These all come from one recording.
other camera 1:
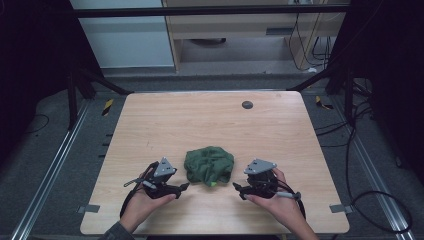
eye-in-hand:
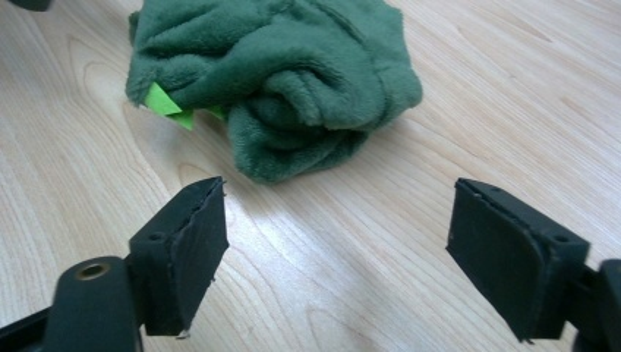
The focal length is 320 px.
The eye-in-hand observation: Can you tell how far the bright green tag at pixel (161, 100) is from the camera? 135 millimetres or so.
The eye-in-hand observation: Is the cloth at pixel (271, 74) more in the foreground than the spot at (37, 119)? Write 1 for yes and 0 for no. 1
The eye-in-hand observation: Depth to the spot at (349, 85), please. Somewhere near 131 millimetres.
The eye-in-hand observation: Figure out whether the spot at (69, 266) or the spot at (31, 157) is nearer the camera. The spot at (69, 266), it seems.
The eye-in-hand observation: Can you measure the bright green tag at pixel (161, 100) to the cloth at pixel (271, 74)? Looks like 50 millimetres.
